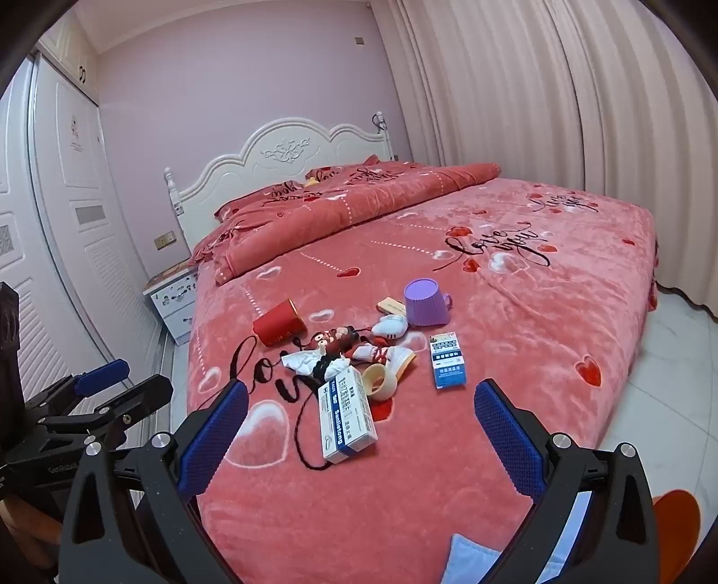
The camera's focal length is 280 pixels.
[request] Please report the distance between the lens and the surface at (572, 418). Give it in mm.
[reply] 230 millimeters
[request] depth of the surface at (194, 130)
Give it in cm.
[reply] 143.8 centimeters
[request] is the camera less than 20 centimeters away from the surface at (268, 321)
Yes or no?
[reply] no
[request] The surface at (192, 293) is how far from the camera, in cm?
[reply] 153.9 centimeters
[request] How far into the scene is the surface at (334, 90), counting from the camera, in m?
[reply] 1.801 meters
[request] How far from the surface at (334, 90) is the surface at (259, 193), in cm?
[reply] 110.6 centimeters
